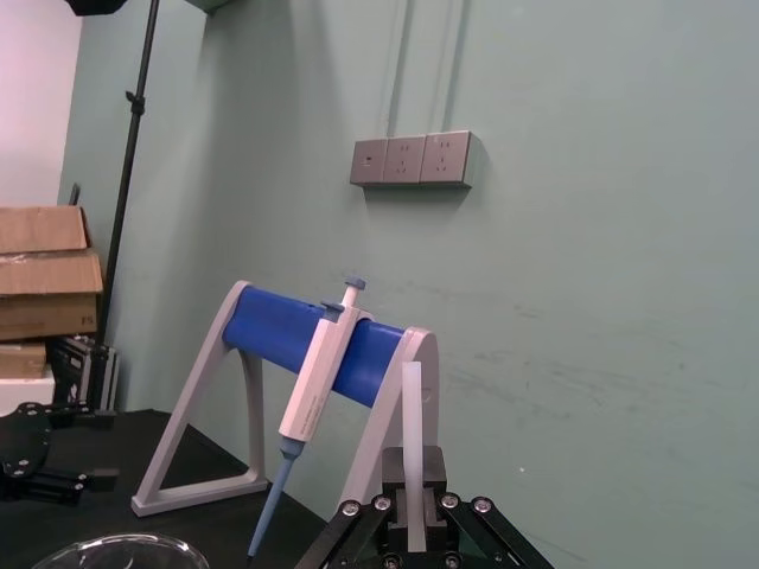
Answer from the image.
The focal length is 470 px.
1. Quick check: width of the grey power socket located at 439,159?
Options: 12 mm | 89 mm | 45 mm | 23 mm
89 mm
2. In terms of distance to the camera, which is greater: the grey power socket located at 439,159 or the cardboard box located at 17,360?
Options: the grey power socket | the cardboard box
the cardboard box
